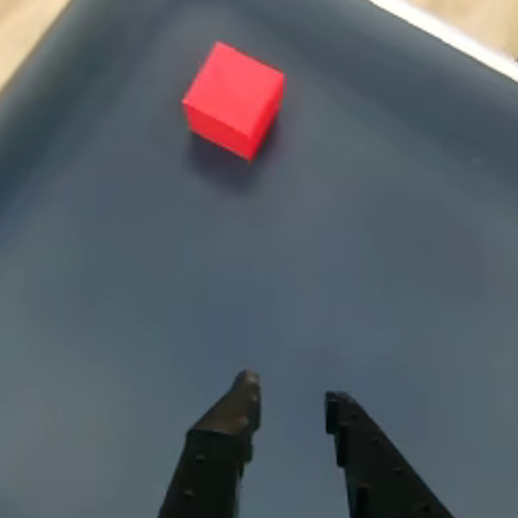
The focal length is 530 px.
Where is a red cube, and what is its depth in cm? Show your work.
Pixel: (234, 93)
Endpoints: (213, 140), (254, 59)
Apparent size = √((254 − 213)² + (140 − 59)²) = 91 px
Actual size ≈ 3.9 cm
Depth = focal length × actual size ÷ apparent size = 530 × 3.9 ÷ 91 = 22.7 cm
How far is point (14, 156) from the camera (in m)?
0.226
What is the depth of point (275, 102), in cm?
23.0
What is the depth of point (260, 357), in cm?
22.6
